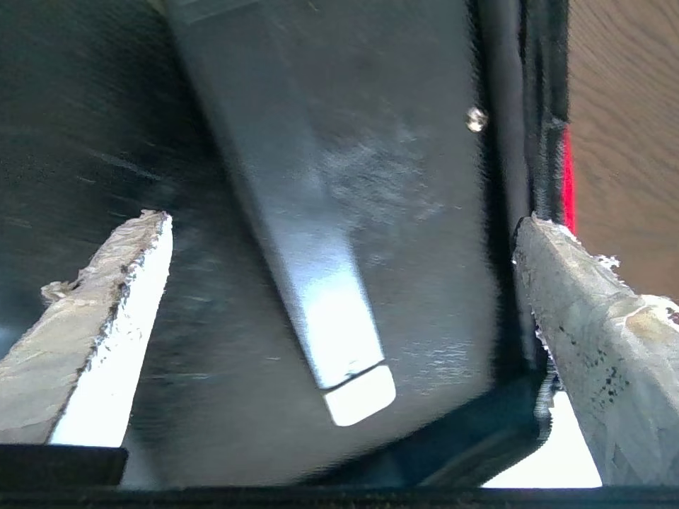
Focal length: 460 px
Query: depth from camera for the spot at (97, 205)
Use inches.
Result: 10.1 in
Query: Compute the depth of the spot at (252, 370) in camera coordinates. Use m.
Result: 0.333 m
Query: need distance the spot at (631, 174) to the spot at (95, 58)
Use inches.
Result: 17.0 in
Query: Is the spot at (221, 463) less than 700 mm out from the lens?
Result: yep
